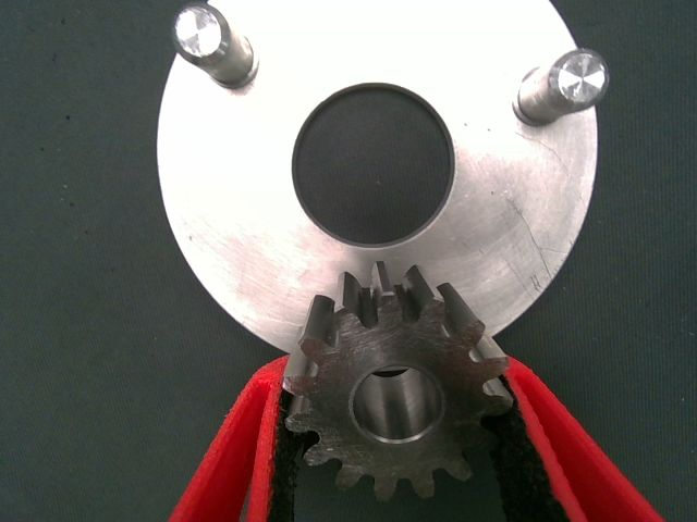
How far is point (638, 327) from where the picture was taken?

14.5 centimetres

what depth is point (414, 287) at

8.5 centimetres

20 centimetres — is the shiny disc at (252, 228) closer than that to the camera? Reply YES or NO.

YES

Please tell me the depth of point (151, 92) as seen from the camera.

13.3 centimetres

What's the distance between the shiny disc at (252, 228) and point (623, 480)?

11.4 centimetres

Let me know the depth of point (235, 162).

13.2 centimetres

